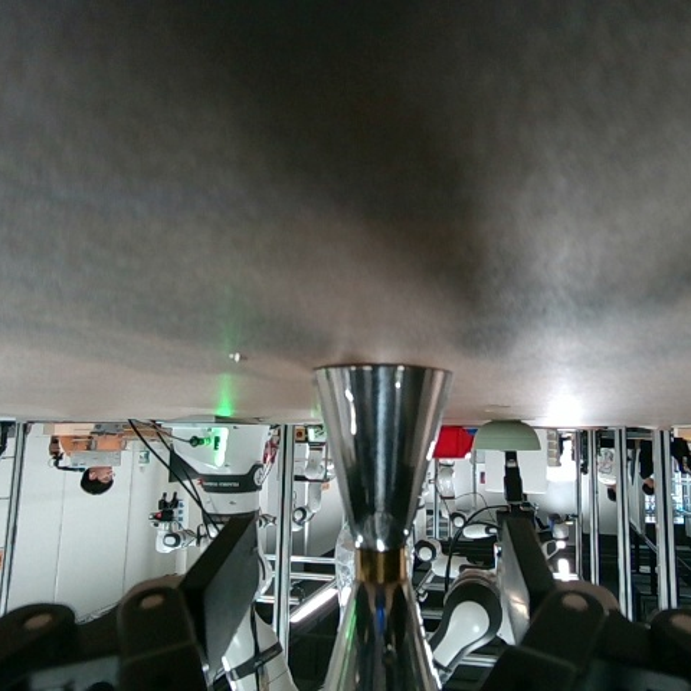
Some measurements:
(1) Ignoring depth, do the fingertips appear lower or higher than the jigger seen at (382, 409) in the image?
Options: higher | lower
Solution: lower
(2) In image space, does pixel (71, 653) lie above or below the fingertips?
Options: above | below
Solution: below
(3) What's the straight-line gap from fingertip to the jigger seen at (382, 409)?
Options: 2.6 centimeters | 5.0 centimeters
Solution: 5.0 centimeters
